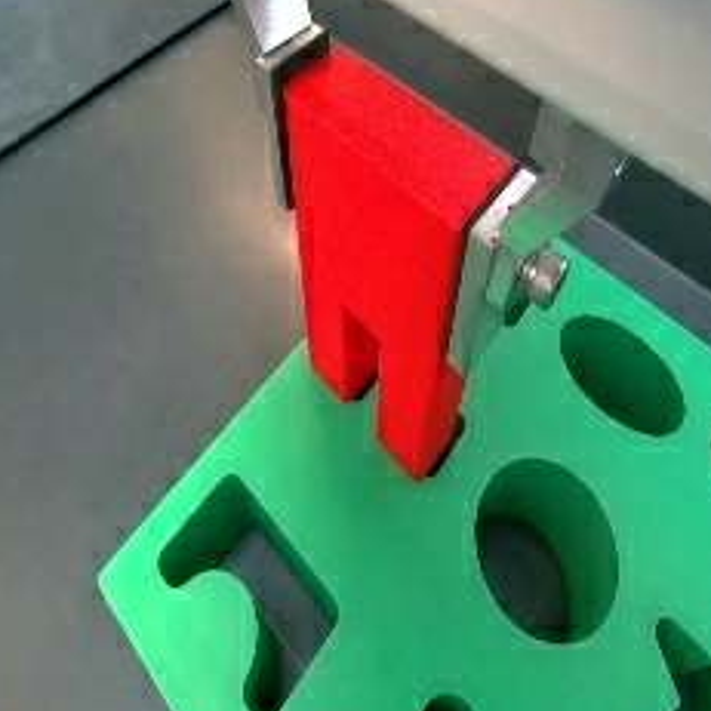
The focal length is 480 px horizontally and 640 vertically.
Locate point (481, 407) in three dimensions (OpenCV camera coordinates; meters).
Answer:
(0.054, 0.017, 0.205)

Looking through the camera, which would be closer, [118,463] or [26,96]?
[118,463]

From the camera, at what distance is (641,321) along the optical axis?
224 mm

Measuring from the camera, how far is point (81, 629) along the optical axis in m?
0.216

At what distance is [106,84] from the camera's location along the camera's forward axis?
387 mm

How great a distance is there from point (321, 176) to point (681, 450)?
169mm

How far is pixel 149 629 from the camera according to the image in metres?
0.168

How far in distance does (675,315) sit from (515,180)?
23.2cm

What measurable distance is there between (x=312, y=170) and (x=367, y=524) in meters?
0.101

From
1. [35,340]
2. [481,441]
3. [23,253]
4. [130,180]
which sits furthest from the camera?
[130,180]

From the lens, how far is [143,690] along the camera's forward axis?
0.206m

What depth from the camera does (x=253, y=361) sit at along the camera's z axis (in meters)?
0.275

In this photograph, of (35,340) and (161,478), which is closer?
(161,478)

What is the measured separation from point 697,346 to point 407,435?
0.476ft

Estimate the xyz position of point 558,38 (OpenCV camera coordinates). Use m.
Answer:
(0.029, -0.034, 0.069)

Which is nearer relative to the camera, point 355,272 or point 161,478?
point 355,272

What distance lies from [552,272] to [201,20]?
424 millimetres

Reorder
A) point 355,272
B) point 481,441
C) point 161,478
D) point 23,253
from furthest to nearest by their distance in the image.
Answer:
point 23,253, point 161,478, point 481,441, point 355,272

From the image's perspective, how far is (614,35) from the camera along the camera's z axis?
6.4 centimetres

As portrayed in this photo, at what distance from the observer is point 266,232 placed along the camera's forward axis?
31.8 cm

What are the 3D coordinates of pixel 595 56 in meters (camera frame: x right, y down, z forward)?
(0.034, -0.031, 0.067)

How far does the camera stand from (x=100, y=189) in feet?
1.106

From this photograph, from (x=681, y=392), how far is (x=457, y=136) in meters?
0.153
